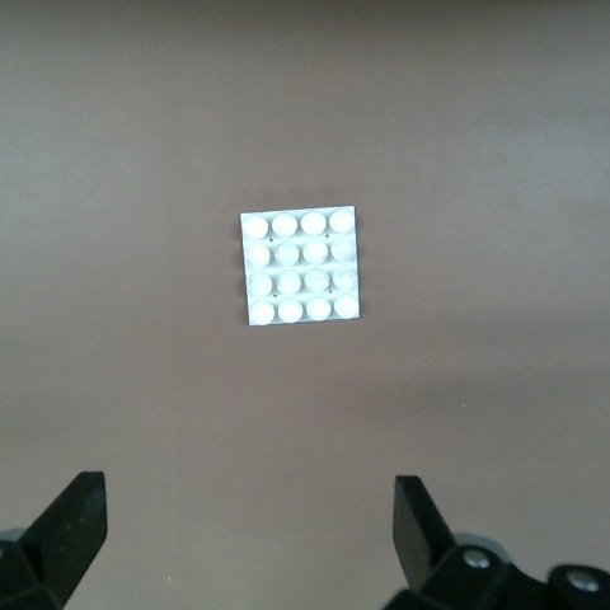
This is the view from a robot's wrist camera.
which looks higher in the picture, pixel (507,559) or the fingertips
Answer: the fingertips
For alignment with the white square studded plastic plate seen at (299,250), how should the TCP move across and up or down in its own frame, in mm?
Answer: 29 right and 77 up
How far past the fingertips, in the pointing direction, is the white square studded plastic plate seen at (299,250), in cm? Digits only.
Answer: 40.1
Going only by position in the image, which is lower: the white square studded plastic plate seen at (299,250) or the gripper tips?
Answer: the gripper tips
